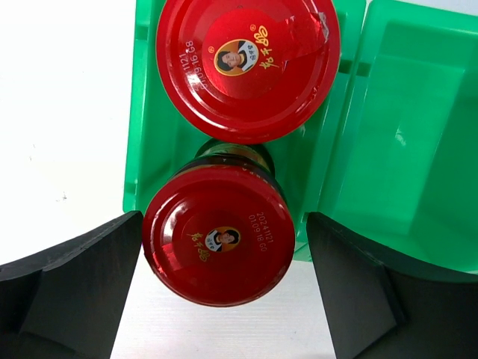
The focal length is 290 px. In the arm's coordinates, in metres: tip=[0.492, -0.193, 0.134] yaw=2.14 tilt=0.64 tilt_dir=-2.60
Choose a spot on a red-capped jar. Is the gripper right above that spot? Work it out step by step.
Red-capped jar: at (219, 235)
Spot straight below the gripper: (225, 217)
Error right in the image: about -0.002 m
Error up in the image: about 0.002 m
Image right, in the arm's axes = (cos(yaw), sin(yaw)) = (cos(2.14), sin(2.14)) = (-0.539, 0.842)
Image up, in the arm's axes = (-sin(yaw), cos(yaw)) = (-0.842, -0.539)
Move = error right * image right + error up * image up = -0.002 * (-0.539, 0.842) + 0.002 * (-0.842, -0.539) = (-0.001, -0.003) m
Goal = tip + move = (0.492, -0.193) + (-0.001, -0.003) = (0.491, -0.196) m
Distance to move = sqrt((-0.001)^2 + (-0.003)^2) = 0.003 m
Lined up (within 0.02 m)? 0.003 < 0.02, so yes
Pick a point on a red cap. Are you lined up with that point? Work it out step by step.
Red cap: at (248, 69)
Spot straight below the gripper: (225, 217)
Error right in the image: about 0.008 m
Error up in the image: about 0.067 m
Image right, in the arm's axes = (cos(yaw), sin(yaw)) = (cos(2.14), sin(2.14)) = (-0.539, 0.842)
Image up, in the arm's axes = (-sin(yaw), cos(yaw)) = (-0.842, -0.539)
Move = error right * image right + error up * image up = 0.008 * (-0.539, 0.842) + 0.067 * (-0.842, -0.539) = (-0.061, -0.029) m
Goal = tip + move = (0.492, -0.193) + (-0.061, -0.029) = (0.431, -0.222) m
Distance to move = sqrt((-0.061)^2 + (-0.029)^2) = 0.068 m
Lined up (within 0.02 m)? 0.068 >= 0.02, so no
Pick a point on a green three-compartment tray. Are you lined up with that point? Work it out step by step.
Green three-compartment tray: at (384, 161)
Spot straight below the gripper: (225, 217)
Error right in the image: about 0.132 m
Error up in the image: about 0.013 m
Image right, in the arm's axes = (cos(yaw), sin(yaw)) = (cos(2.14), sin(2.14)) = (-0.539, 0.842)
Image up, in the arm's axes = (-sin(yaw), cos(yaw)) = (-0.842, -0.539)
Move = error right * image right + error up * image up = 0.132 * (-0.539, 0.842) + 0.013 * (-0.842, -0.539) = (-0.082, 0.104) m
Goal = tip + move = (0.492, -0.193) + (-0.082, 0.104) = (0.410, -0.089) m
Distance to move = sqrt((-0.082)^2 + 0.104^2) = 0.132 m
Lined up (within 0.02 m)? 0.132 >= 0.02, so no
